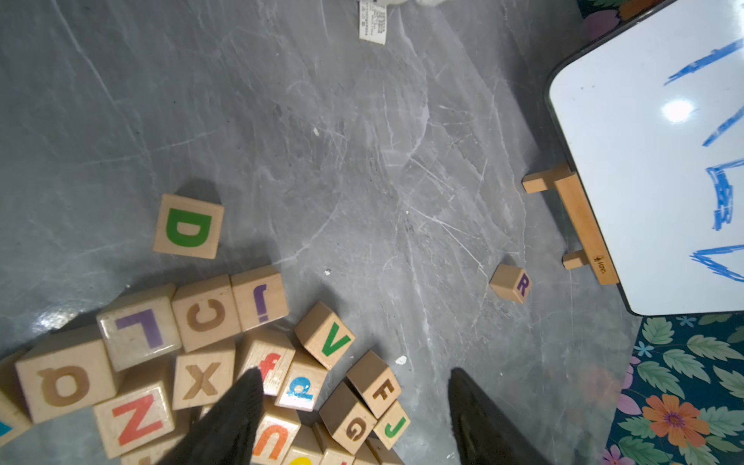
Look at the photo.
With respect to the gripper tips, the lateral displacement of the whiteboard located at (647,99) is 26.2 centimetres to the right.
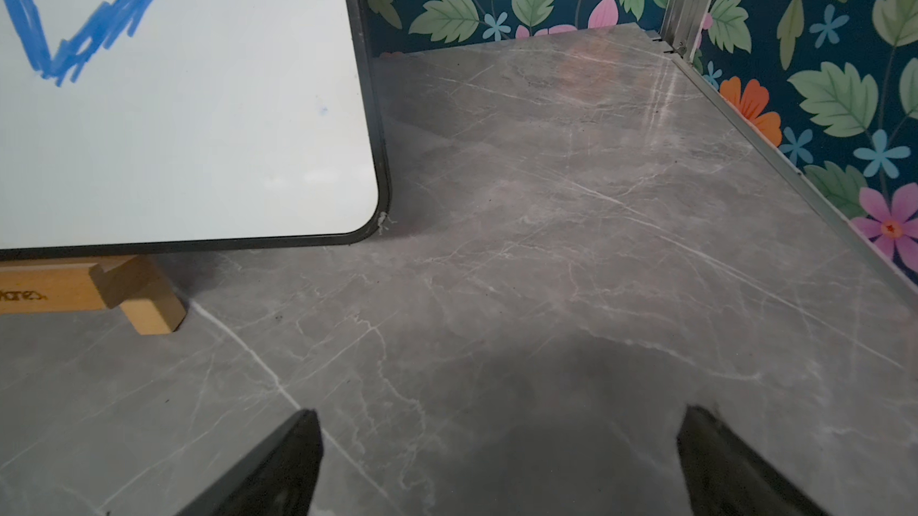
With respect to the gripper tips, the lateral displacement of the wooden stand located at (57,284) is 19.0 centimetres to the left.
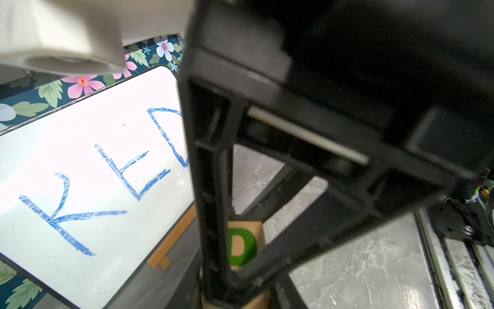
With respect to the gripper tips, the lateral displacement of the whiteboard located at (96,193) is 25.9 centimetres to the left.
